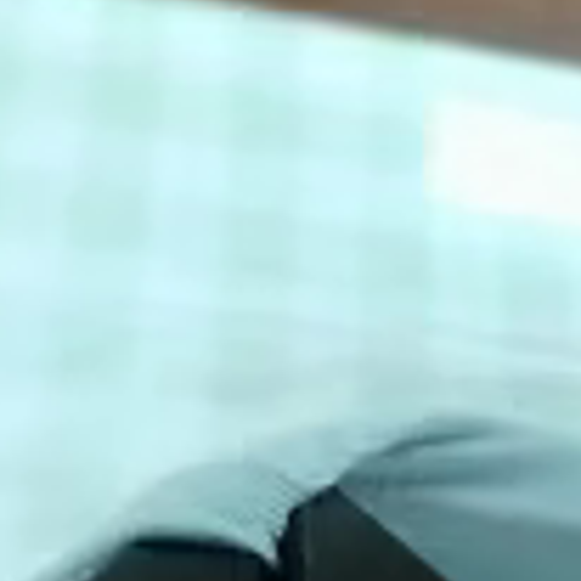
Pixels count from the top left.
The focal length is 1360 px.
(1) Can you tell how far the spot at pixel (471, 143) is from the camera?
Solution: 747 millimeters.
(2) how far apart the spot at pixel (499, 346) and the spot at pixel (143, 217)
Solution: 191 millimeters.
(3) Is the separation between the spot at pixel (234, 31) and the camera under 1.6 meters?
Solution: Yes.
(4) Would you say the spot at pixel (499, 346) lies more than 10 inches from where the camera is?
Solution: Yes.
